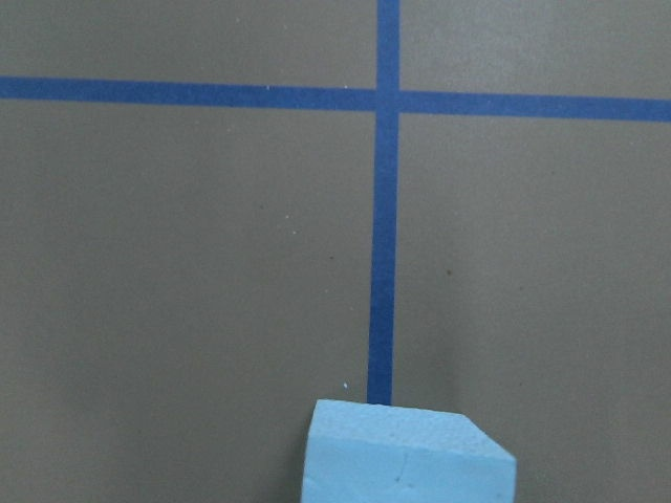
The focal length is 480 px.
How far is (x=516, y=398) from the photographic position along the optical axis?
7.65 inches

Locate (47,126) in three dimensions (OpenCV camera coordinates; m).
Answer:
(-0.124, -0.053, 0.208)

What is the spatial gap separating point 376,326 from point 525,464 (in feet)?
0.261

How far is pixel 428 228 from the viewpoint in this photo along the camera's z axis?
0.665ft

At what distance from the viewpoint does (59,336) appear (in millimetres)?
197

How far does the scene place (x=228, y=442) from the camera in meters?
0.192

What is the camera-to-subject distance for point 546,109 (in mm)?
209

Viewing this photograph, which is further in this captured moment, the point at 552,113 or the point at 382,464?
the point at 552,113

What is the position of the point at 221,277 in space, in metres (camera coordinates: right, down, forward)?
(-0.047, 0.011, 0.200)

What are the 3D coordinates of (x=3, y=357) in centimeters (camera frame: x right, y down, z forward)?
(-13.5, 4.4, 19.6)

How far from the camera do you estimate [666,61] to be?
0.694 ft

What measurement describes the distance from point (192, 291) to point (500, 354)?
0.129 meters

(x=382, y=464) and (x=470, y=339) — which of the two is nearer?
(x=382, y=464)

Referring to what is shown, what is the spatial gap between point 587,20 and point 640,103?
0.043 meters

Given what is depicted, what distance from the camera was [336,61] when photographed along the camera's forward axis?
0.693ft

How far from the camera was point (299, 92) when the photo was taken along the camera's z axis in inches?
8.25

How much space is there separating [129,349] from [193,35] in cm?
13.8

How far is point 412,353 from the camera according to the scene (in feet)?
0.645

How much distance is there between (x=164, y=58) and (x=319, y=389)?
0.514ft

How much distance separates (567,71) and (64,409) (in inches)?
10.00
